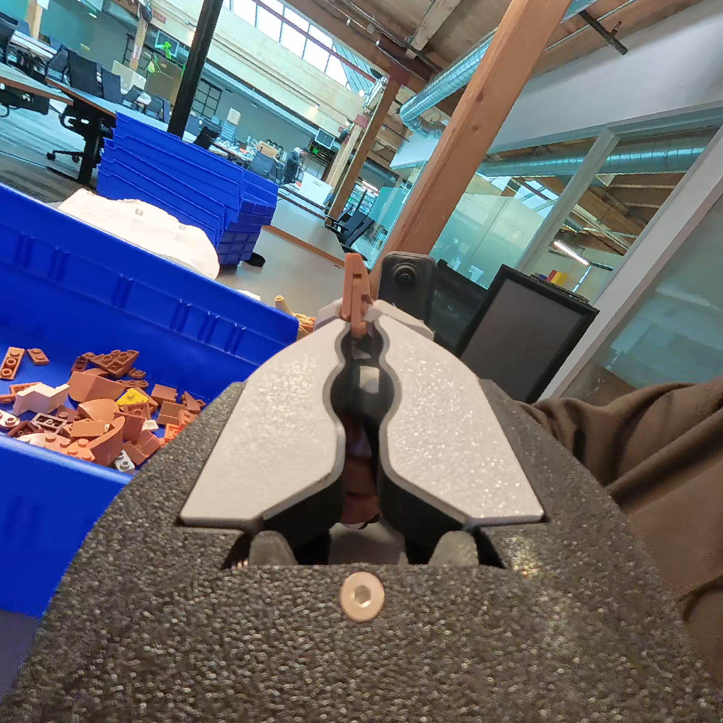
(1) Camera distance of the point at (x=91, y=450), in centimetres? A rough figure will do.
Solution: 21cm
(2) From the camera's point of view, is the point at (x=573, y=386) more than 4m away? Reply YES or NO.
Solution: NO
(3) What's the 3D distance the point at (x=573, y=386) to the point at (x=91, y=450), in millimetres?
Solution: 2466mm
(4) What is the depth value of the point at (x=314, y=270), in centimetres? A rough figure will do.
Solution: 137cm
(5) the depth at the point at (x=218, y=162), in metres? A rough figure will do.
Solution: 0.72m
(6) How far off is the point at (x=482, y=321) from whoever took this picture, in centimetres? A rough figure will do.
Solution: 91cm
